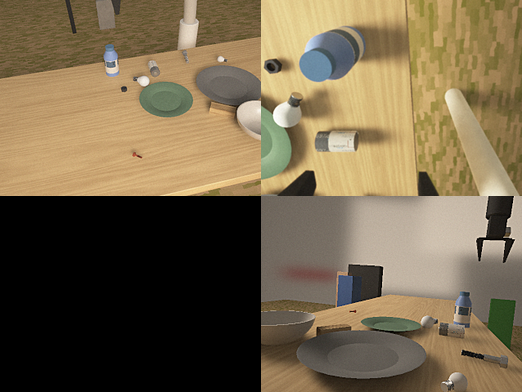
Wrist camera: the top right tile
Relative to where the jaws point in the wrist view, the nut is 0.4 in up.
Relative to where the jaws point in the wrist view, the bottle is 2.0 in up.
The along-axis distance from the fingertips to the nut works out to 8.2 in.
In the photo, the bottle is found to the left of the gripper.
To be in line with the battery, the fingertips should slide 3.2 in left.
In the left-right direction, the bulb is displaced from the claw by 5.7 in left.
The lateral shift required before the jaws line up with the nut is 6.8 in left.
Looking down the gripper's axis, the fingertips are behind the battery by 7.1 in.
